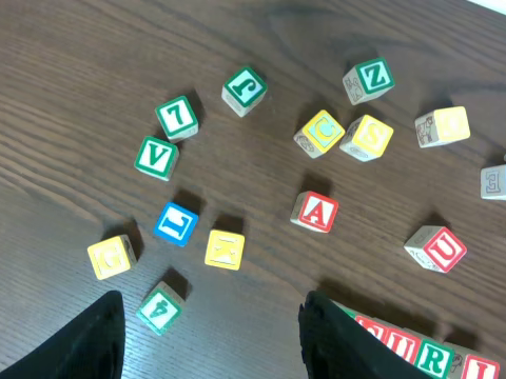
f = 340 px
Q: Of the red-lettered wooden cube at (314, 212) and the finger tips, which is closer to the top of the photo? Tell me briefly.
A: The red-lettered wooden cube at (314, 212) is nearer the top of the photo than the finger tips.
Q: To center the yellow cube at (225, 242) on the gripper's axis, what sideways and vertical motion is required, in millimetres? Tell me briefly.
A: It's 13 millimetres to the right and 99 millimetres down.
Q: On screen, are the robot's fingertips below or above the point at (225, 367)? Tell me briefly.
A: In the photo, the robot's fingertips are above the point at (225, 367).
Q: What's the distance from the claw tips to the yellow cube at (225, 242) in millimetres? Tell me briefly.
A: 201 millimetres from the fingertips.
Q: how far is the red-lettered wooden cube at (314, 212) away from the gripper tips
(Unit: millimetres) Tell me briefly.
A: The gap is 225 millimetres.
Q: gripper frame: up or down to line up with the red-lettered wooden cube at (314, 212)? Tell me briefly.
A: Go down.
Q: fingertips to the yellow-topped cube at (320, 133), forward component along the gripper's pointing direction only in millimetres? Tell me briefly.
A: Something like 226 millimetres.
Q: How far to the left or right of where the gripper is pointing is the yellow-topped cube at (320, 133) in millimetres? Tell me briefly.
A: Close to 99 millimetres to the right.
